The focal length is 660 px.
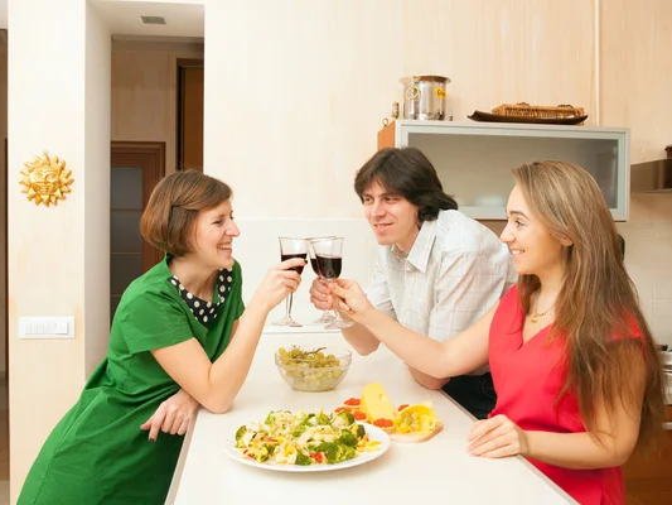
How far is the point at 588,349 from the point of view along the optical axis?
132cm

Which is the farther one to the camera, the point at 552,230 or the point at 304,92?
the point at 304,92

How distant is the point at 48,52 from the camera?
286 centimetres

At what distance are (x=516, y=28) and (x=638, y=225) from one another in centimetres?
114

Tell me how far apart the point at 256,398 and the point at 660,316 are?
251 cm

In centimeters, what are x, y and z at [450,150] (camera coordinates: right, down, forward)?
(51, -45, 292)

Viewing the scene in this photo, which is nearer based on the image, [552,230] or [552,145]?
[552,230]

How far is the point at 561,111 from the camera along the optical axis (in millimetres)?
2943

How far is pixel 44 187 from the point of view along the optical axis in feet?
9.32

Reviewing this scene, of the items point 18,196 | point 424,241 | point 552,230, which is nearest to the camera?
point 552,230

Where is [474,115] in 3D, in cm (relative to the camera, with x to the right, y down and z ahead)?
(61, -60, 290)

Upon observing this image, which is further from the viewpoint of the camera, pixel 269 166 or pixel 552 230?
pixel 269 166

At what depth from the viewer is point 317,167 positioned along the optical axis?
10.2ft

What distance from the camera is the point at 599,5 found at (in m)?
3.24

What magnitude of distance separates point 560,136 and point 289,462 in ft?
7.46

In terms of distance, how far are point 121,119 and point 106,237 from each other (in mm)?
2526

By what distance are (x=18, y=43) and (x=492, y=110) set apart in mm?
2180

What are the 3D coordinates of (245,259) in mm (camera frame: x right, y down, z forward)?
(-423, 32, 3049)

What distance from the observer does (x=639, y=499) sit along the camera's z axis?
8.45ft

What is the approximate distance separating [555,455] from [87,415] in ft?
3.51

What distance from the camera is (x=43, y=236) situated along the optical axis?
287 cm

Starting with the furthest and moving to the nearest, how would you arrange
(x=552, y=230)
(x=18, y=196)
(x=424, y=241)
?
(x=18, y=196), (x=424, y=241), (x=552, y=230)

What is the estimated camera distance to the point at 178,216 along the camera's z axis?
5.48 ft
